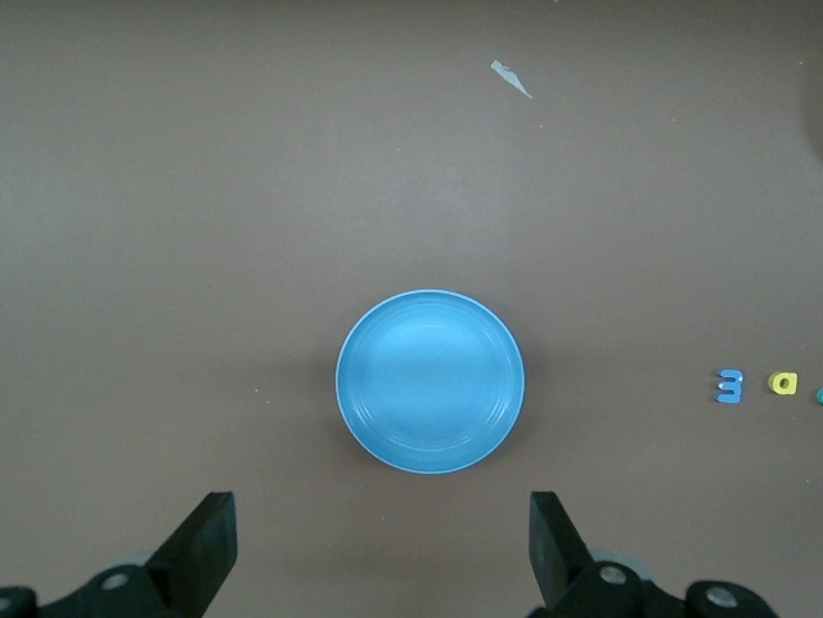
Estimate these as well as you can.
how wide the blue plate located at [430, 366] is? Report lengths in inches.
8in
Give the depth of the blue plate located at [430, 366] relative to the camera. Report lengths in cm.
54cm
